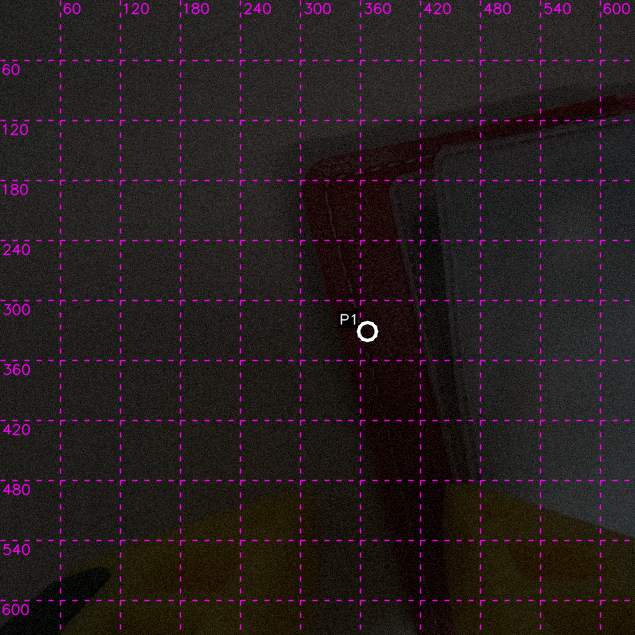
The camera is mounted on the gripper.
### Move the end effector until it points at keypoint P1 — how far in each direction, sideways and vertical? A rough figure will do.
Left by 0 cm / up by 3 cm

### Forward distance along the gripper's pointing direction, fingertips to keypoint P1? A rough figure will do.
1 cm

